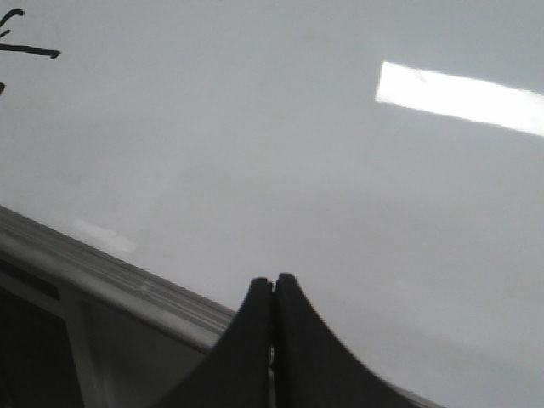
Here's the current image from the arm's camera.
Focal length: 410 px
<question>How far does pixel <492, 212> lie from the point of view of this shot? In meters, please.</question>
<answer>0.166 meters</answer>
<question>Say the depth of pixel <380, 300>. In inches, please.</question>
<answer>6.8 inches</answer>
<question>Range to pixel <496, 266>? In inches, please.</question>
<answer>6.4 inches</answer>
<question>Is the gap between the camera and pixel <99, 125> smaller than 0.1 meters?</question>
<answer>No</answer>
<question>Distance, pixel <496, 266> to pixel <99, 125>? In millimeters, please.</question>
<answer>201 millimeters</answer>
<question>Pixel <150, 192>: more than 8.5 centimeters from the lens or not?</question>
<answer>Yes</answer>
